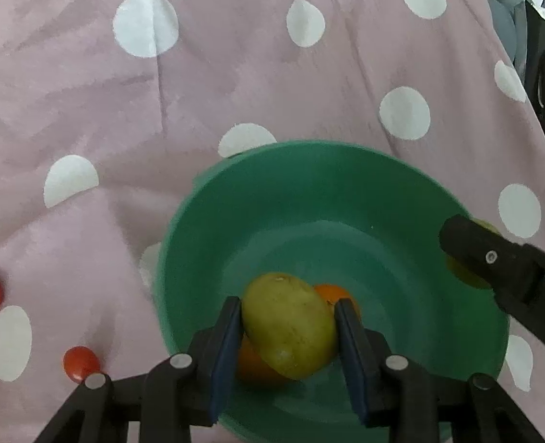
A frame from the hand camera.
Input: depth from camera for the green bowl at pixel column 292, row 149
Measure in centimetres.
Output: 20.5
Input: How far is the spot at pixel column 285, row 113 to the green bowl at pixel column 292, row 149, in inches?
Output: 6.0
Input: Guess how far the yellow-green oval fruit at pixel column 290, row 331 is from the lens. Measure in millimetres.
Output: 99
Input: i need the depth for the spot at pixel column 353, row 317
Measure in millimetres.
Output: 100
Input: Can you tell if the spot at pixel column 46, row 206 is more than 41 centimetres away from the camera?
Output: No.
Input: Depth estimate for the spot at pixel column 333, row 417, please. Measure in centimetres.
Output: 15.1
